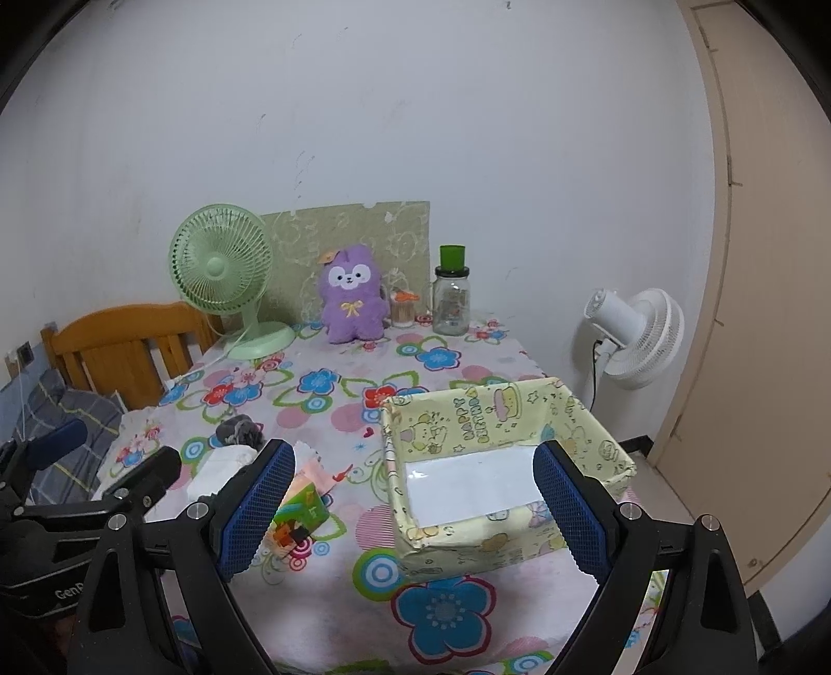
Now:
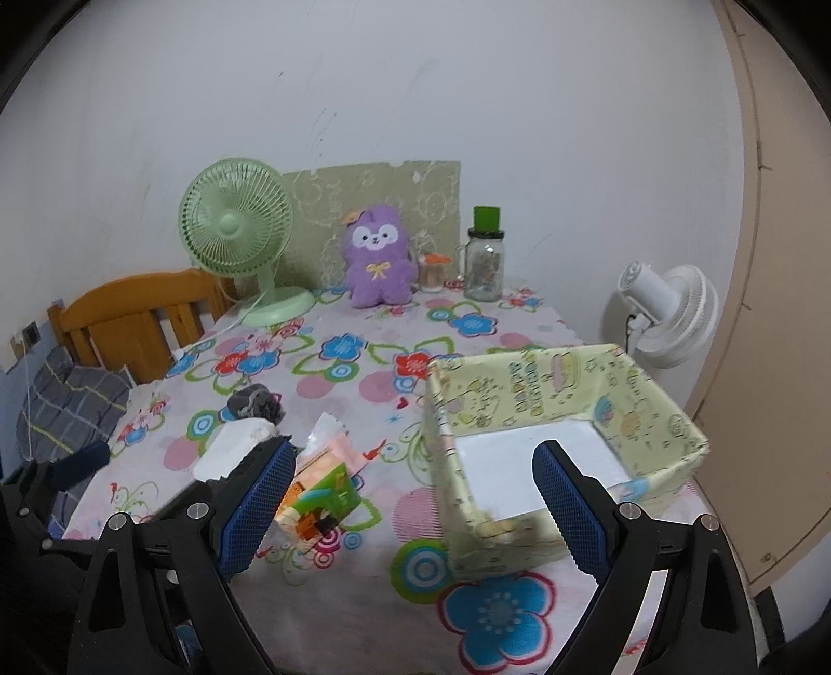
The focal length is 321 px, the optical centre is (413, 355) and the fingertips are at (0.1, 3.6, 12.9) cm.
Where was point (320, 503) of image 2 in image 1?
[293, 515]
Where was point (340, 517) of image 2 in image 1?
[311, 528]
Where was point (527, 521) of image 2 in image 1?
[447, 528]
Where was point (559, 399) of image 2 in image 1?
[504, 428]
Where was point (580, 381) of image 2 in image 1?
[523, 411]
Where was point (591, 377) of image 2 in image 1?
[534, 407]
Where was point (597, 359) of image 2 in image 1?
[539, 391]
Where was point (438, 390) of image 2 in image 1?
[388, 423]
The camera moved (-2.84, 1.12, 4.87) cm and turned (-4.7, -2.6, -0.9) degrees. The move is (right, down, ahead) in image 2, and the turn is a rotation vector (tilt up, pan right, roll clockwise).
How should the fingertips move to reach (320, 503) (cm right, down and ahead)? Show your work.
In image 1: (293, 515)
Lens distortion: too large to triangulate
Depth by eye ≈ 21.2 cm
Right of the camera ≈ -6.8 cm
Down from the camera ≈ 10.9 cm
Offset = (right, down, depth) - fingertips = (-6.8, 10.9, 21.2) - (0.1, 3.6, 12.9) = (-6.9, 7.3, 8.3) cm
Between the fingers? no
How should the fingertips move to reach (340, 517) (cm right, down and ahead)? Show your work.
In image 1: (311, 528)
Lens distortion: too large to triangulate
Depth by eye ≈ 23.5 cm
Right of the camera ≈ -6.0 cm
Down from the camera ≈ 13.3 cm
Offset = (right, down, depth) - fingertips = (-6.0, 13.3, 23.5) - (0.1, 3.6, 12.9) = (-6.1, 9.7, 10.6) cm
Between the fingers? no
